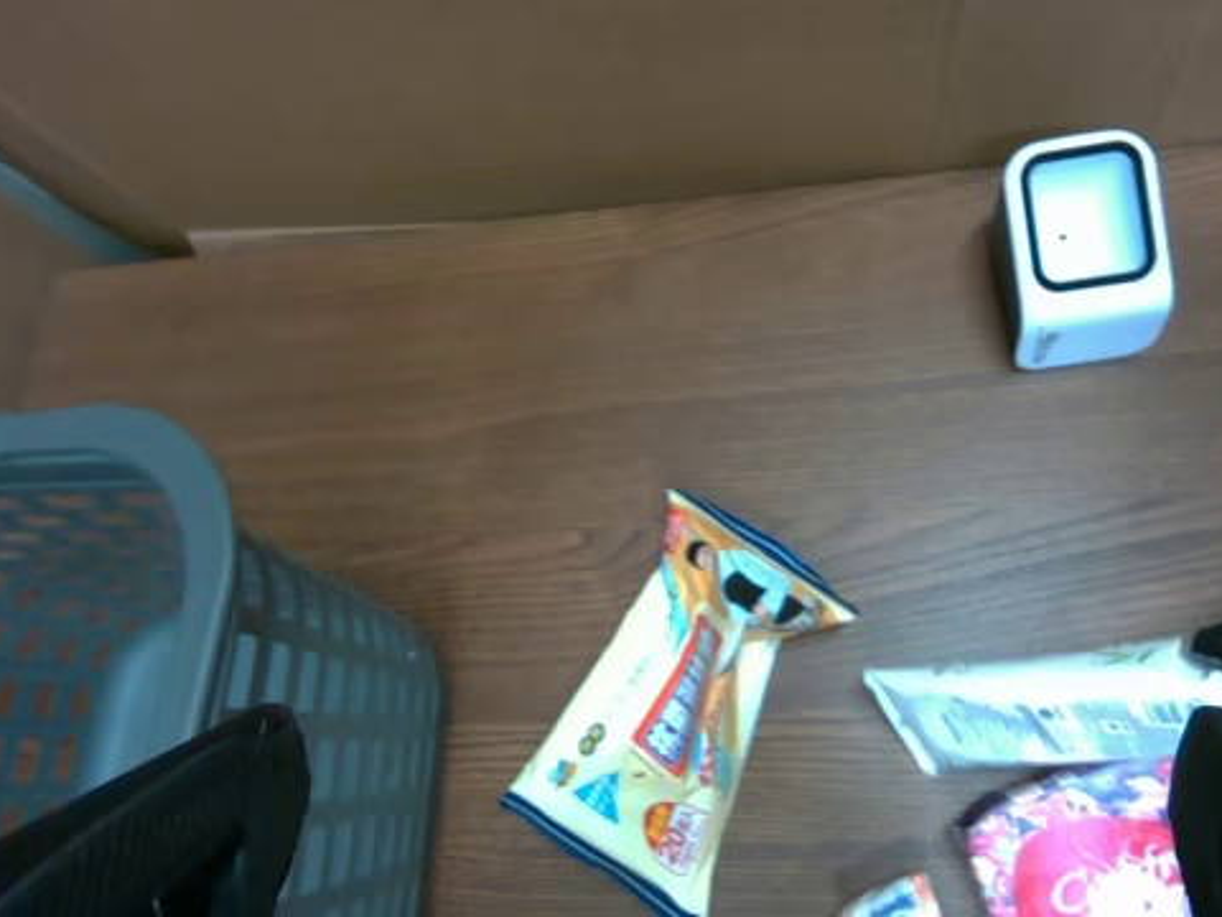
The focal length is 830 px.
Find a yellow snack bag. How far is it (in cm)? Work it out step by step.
Position in the image: (627, 780)
Edges: (599, 865), (776, 541)
Size in pixels = √((776 - 599)² + (865 - 541)²) = 369 px
Real size ≈ 21.0 cm
Distance = focal length × real size / size in pixels = 830 × 21.0 / 369 = 47.2 cm
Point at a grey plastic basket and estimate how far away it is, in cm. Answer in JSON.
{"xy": [113, 622], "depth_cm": 51.3}
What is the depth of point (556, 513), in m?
0.568
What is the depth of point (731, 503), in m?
0.552
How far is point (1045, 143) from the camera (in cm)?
49.6
